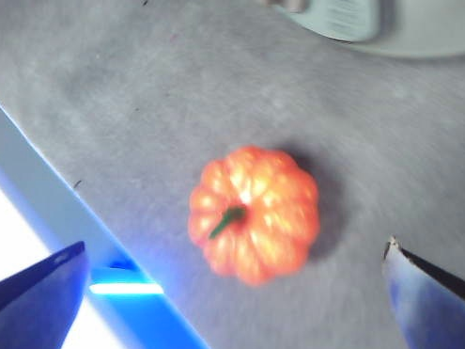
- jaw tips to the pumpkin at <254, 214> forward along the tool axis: 4.3 inches
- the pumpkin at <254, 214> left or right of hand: right
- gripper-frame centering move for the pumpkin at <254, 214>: right by 0.4 inches, down by 1.6 inches
